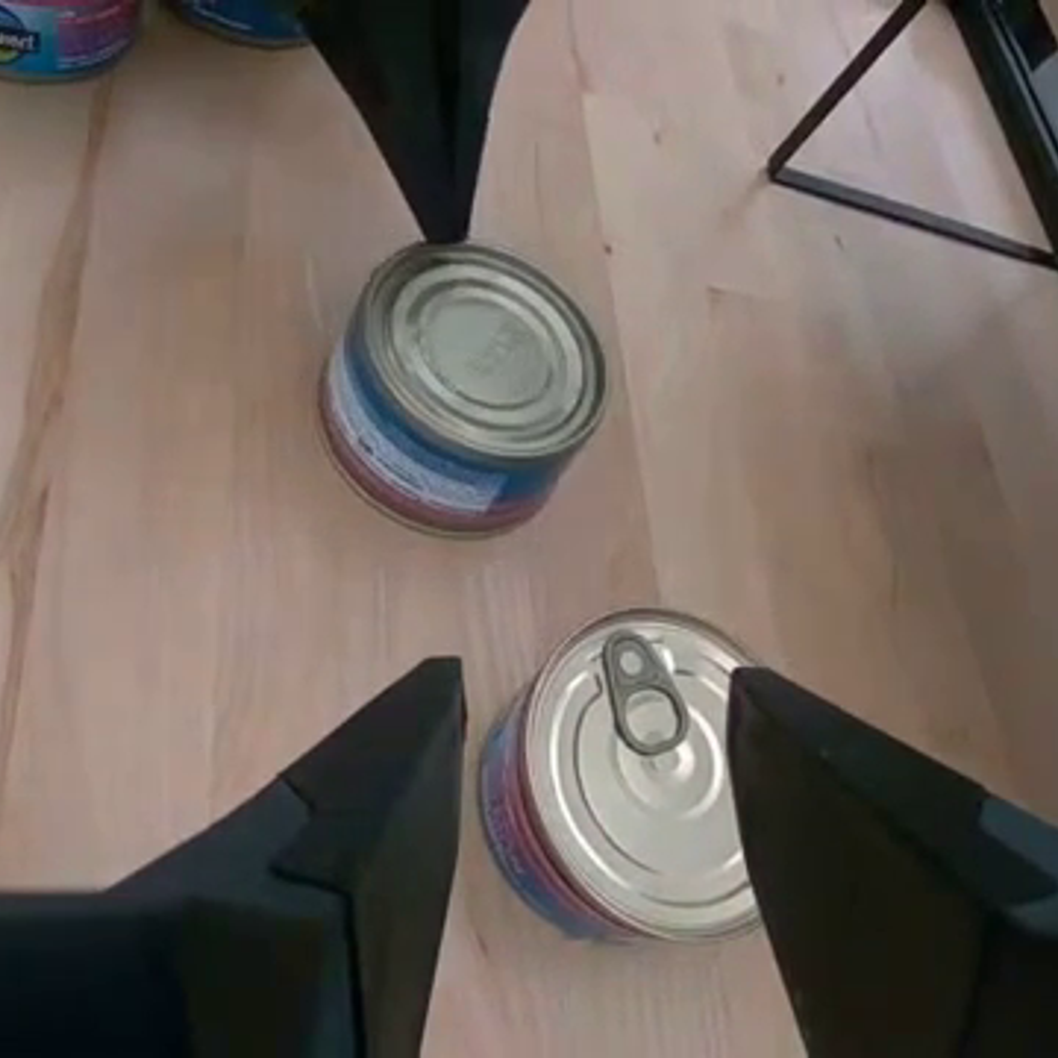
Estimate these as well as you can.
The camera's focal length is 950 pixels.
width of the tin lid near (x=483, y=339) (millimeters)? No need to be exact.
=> About 77 mm across.
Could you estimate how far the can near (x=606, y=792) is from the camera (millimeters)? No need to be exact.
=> 235 mm, roughly.
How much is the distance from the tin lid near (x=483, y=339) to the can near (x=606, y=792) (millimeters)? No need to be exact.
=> My estimate is 134 mm.
